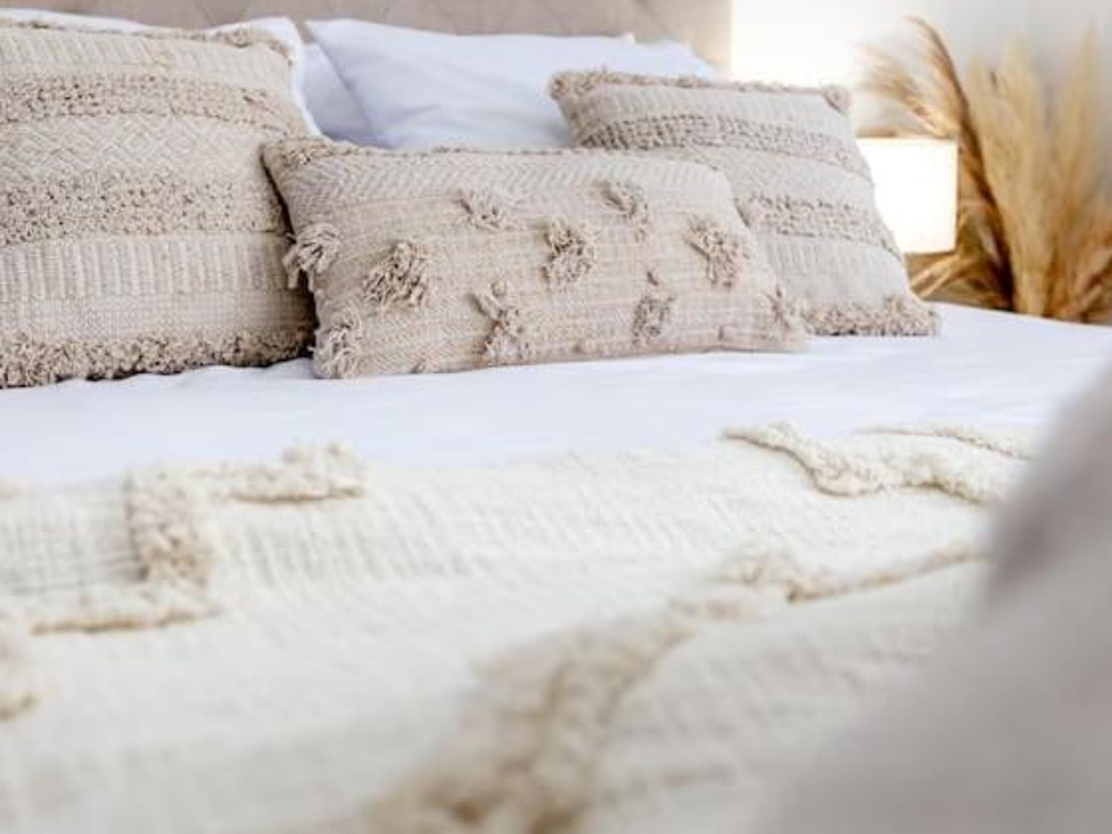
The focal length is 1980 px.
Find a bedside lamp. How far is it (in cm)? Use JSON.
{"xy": [916, 191], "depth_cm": 303.2}
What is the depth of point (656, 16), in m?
2.890
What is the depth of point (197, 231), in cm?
195.8
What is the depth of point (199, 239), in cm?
195.6
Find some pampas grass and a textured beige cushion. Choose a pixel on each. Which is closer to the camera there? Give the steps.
Pampas grass: at (1027, 181), depth ≈ 322.3 cm
Textured beige cushion: at (521, 257), depth ≈ 199.9 cm
Comparison: 199.9 < 322.3
Closer to the camera: textured beige cushion
